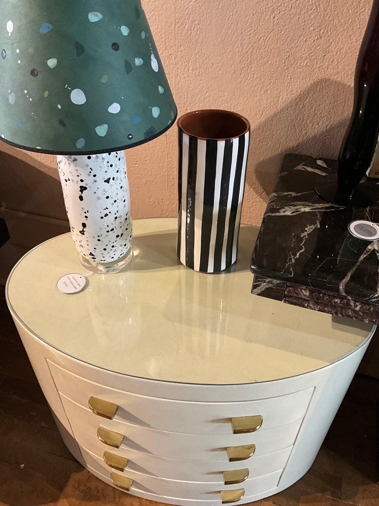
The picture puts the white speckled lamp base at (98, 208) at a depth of 951 mm.
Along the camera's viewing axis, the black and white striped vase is 931 mm out.
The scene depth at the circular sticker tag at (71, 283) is 1029 mm.
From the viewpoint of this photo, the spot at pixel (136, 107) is 781 mm away.
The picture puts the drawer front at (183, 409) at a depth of 910 mm.
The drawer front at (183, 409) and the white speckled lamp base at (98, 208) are 353 mm apart.
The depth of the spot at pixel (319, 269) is 876 mm.
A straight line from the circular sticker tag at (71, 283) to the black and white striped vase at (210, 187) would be 309 mm long.
